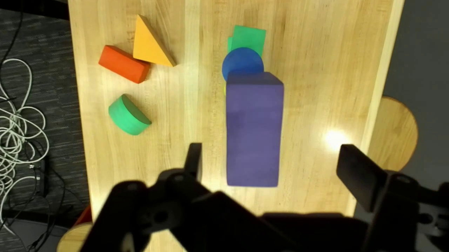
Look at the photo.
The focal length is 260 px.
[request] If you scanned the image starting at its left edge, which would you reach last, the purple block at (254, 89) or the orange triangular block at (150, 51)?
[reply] The purple block.
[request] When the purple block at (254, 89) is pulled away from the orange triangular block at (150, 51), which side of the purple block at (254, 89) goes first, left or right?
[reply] Right.
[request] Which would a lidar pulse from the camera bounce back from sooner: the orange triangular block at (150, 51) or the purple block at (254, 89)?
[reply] The purple block.
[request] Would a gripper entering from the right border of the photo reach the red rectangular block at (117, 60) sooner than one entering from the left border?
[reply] No.
